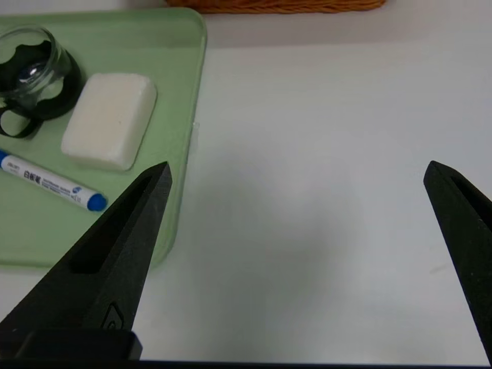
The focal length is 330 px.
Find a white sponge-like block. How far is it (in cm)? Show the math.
Location: (107, 126)
Endpoints: (92, 166), (126, 73)
Apparent size = √((126 − 92)² + (166 − 73)²) = 99 px
Real size ≈ 8.7 cm
Depth = focal length × real size / apparent size = 330 × 8.7 / 99 = 29.0 cm
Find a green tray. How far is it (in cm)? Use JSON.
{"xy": [9, 224], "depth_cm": 28.9}
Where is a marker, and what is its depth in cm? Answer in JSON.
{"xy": [88, 199], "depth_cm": 27.0}
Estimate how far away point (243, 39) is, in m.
0.331
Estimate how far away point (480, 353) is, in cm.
21.7
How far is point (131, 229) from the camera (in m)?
0.086
